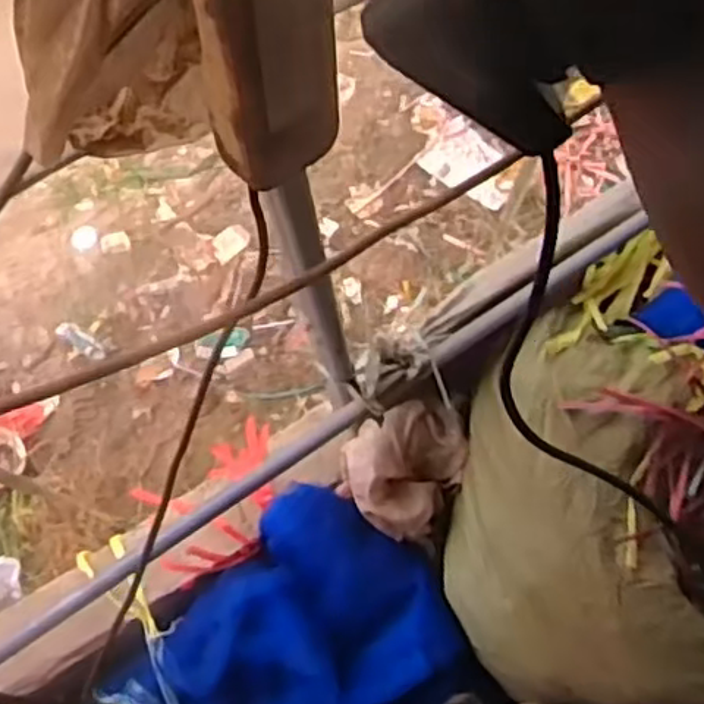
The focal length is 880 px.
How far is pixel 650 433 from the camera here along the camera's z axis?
1.15 meters

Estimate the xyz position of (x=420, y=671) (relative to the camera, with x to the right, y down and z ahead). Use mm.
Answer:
(99, 465, 1287)

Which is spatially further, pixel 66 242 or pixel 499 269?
pixel 66 242

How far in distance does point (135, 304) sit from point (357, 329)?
522mm

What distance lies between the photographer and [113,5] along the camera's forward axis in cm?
43.8

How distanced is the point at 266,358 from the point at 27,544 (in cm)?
62.8

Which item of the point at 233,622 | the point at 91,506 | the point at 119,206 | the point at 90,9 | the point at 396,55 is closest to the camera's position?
the point at 396,55

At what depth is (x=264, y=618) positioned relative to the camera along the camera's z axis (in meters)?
1.31

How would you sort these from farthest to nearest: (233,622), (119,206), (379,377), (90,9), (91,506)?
(119,206) → (91,506) → (233,622) → (379,377) → (90,9)

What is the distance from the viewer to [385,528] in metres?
1.29

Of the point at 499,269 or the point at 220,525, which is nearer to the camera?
the point at 499,269

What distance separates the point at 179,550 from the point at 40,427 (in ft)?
2.63

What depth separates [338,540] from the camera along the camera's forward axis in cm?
130.9

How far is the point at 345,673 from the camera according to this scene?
1293mm

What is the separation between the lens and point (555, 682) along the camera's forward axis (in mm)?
1203

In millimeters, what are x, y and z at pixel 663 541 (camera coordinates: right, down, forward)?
(396, 241, 1126)

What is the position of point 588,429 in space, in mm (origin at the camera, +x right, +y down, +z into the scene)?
(311, 101, 1164)

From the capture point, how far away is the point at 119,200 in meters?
2.17

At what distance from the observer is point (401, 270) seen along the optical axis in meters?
2.01

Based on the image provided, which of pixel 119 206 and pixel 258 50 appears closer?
pixel 258 50

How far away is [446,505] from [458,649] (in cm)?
20.8

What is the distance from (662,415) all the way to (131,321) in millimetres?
1290

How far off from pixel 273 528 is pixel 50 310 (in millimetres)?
1027
